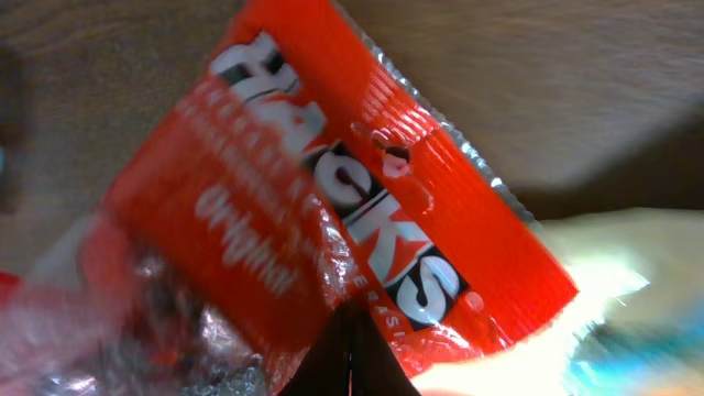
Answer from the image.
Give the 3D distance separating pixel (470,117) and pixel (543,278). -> roughly 4.9 cm
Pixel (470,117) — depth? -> roughly 10.4 cm
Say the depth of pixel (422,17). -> roughly 10.0 cm
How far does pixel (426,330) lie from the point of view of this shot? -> roughly 9.6 cm
